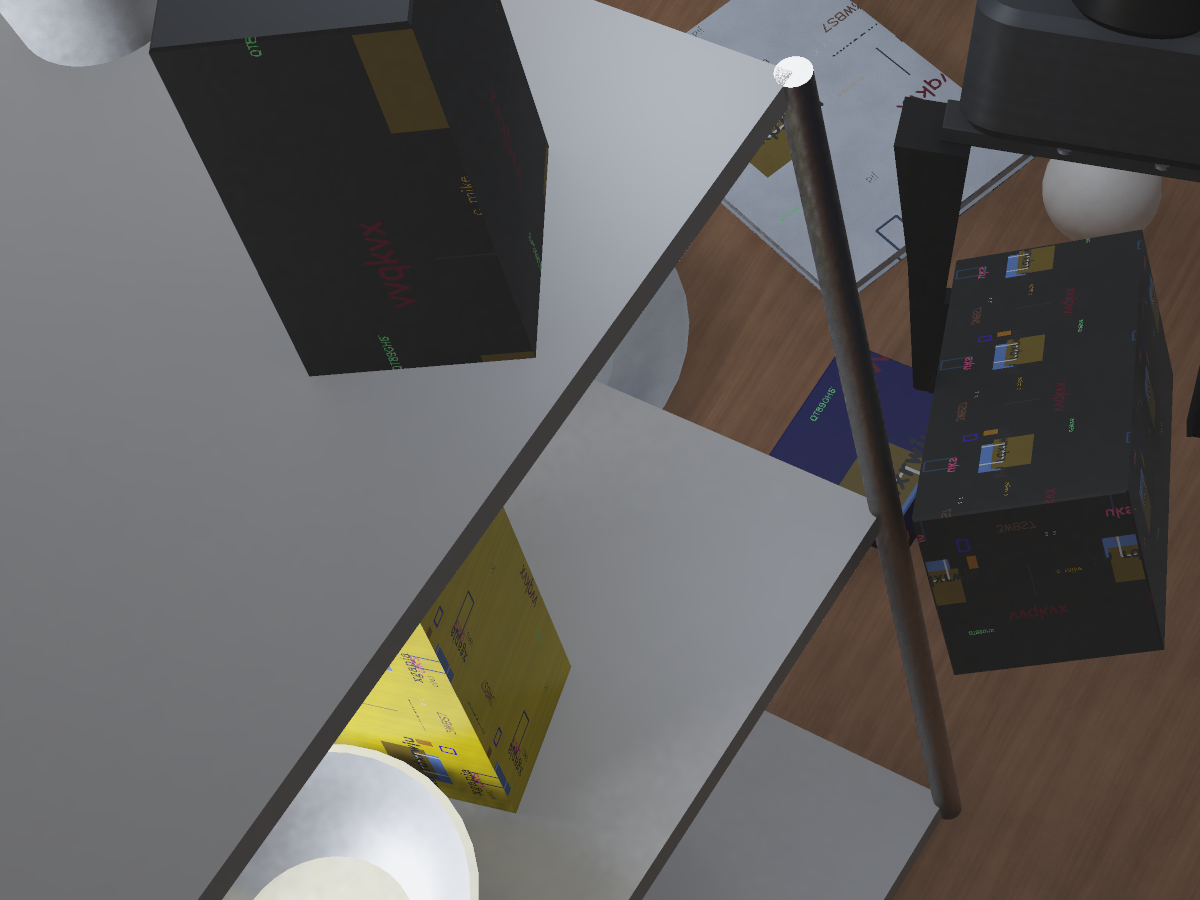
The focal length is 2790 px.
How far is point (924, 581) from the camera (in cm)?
127.6
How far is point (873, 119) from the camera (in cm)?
141.8
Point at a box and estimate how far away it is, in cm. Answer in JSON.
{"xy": [1049, 458], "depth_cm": 97.6}
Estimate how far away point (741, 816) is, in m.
1.22
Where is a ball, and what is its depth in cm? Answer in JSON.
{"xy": [1098, 199], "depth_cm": 131.6}
